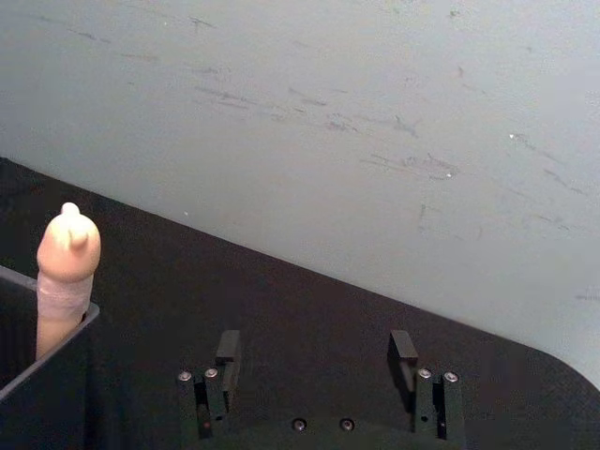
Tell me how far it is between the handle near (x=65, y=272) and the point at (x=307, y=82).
about 29.5 centimeters

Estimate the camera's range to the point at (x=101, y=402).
about 23.6 centimeters

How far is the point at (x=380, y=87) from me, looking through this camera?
about 34.1 centimeters

